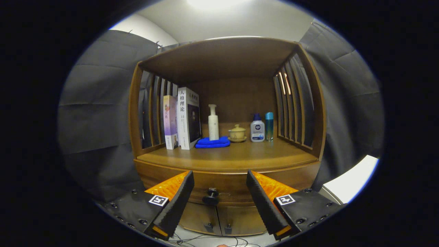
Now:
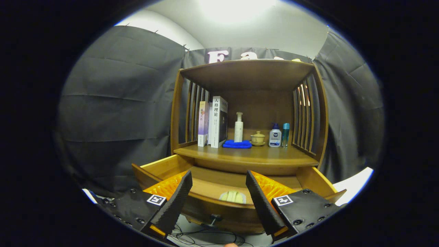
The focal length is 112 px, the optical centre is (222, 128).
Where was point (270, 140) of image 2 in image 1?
[252, 134]
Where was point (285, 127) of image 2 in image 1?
[268, 117]
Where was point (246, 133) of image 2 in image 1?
[223, 129]
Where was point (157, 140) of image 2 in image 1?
[130, 145]
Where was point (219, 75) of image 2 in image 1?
[184, 62]
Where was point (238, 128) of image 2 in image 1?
[212, 123]
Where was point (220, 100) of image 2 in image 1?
[186, 92]
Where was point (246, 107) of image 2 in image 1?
[221, 98]
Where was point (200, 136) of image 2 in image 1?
[167, 137]
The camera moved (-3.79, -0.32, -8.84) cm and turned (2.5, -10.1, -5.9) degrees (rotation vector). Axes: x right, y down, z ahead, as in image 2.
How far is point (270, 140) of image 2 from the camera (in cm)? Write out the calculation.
In image 1: (252, 134)
Lens distortion: small
Without the rotation = (252, 134) rotated by (-2.5, 10.1, 5.9) degrees = (273, 144)
Parallax in y = 144 - 140 = 4 px, too small to triangulate
Depth by eye ≈ 52.1 cm
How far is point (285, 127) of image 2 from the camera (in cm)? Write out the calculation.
In image 1: (268, 117)
Lens distortion: too large to triangulate
Depth by eye ≈ 49.7 cm
